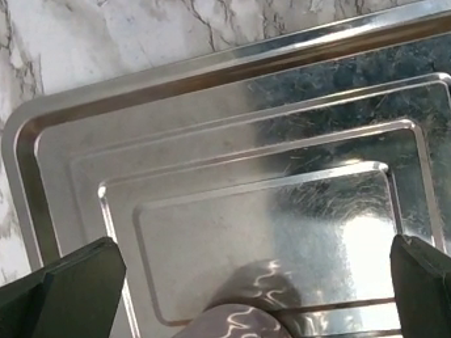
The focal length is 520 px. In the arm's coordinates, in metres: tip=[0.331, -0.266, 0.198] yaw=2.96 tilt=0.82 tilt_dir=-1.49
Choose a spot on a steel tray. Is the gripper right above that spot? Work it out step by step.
Steel tray: at (265, 165)
Spot straight below the gripper: (344, 189)
Gap right in the picture: about -0.050 m
Gap up in the picture: about 0.014 m
Picture right, in the arm's axes = (cos(yaw), sin(yaw)) = (cos(2.96), sin(2.96)) = (-0.984, 0.181)
Picture up, in the arm's axes = (-sin(yaw), cos(yaw)) = (-0.181, -0.984)
Move = gap right * picture right + gap up * picture up = -0.050 * (-0.984, 0.181) + 0.014 * (-0.181, -0.984) = (0.047, -0.023) m
Goal = tip + move = (0.331, -0.266) + (0.047, -0.023) = (0.378, -0.289) m
Length of the move = sqrt(0.047^2 + (-0.023)^2) = 0.052 m
Lined up (within 0.02 m)? 0.052 >= 0.02, so no
